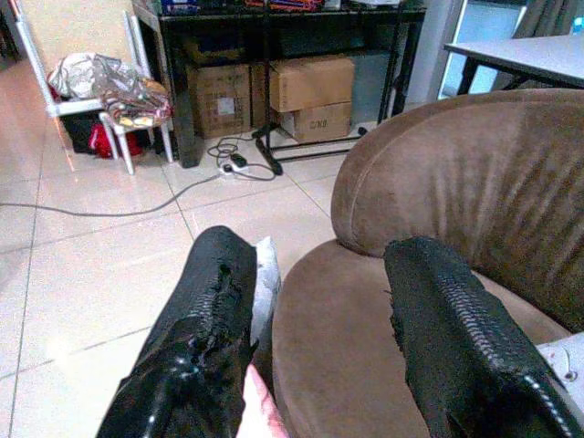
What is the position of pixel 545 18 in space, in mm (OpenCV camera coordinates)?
(1116, -889, 1666)

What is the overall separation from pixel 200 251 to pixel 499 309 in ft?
0.199

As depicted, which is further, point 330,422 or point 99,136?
point 99,136

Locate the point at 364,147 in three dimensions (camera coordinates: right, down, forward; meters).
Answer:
(0.145, -0.145, 0.768)

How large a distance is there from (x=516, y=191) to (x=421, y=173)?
0.179 m

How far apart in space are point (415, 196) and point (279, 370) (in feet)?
1.395

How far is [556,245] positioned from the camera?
0.674 meters

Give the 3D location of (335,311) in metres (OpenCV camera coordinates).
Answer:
(0.073, 0.168, 0.668)

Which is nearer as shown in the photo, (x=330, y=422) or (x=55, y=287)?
(x=330, y=422)

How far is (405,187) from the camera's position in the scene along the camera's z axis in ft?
2.465

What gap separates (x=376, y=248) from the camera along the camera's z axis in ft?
2.636

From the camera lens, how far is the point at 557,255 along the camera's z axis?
0.675 meters

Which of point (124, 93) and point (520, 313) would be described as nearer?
point (520, 313)

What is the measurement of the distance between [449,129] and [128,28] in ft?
6.494

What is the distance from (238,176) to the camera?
1.808 m

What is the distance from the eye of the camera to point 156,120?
168.6 cm

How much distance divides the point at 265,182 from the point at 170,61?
0.665m

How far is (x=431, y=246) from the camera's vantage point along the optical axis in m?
0.091

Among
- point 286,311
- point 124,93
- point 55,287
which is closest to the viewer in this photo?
point 286,311

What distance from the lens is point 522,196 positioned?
70.9cm

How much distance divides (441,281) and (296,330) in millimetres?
608

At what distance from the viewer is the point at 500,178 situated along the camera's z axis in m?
0.726

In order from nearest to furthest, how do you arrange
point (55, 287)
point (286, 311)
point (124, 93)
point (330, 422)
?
point (330, 422), point (286, 311), point (55, 287), point (124, 93)
